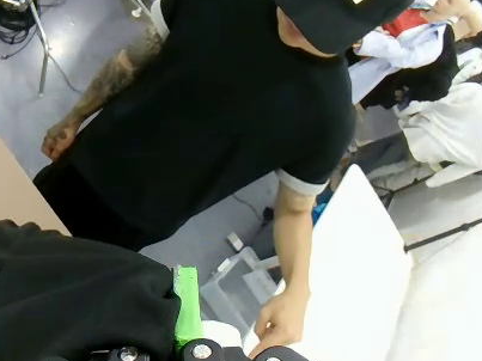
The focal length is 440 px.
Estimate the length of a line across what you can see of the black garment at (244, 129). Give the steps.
Real size ~ 42.9 cm
Edge pixels: (145, 70), (327, 178)
Apparent size = sqrt((327 - 145)**2 + (178 - 70)**2) = 212 px
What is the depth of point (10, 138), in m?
1.866
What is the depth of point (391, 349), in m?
2.196
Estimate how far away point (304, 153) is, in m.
0.807
